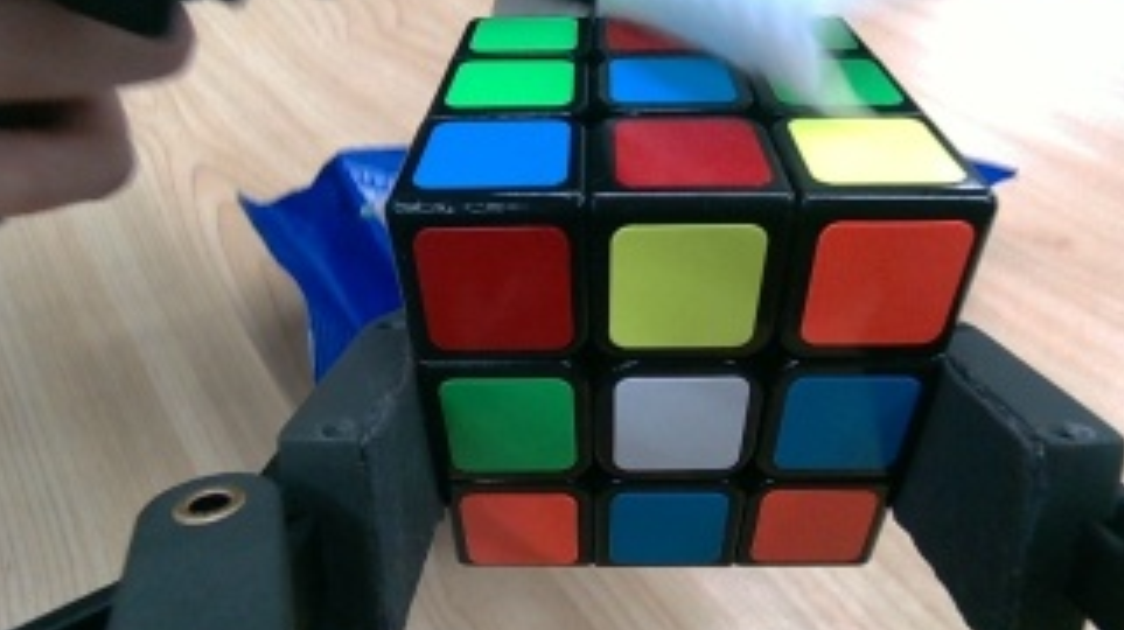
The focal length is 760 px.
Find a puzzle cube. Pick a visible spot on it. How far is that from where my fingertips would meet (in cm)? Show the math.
Where the fingertips would meet: pixel (660, 355), depth ≈ 11.2 cm
Puzzle cube: pixel (674, 302), depth ≈ 7.7 cm
Ahead = object depth - fingertip depth = 7.7 - 11.2 = -3.5 cm
Right of the fingertips ≈ -0.1 cm
Down from the fingertips ≈ -0.7 cm
Total distance = sqrt(ahead^2 + right^2 + down^2) = sqrt((-3.5)^2 + (-0.1)^2 + (-0.7)^2) = 3.6 cm
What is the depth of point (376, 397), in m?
0.074
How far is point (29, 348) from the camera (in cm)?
23.3
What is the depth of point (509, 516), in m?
0.094
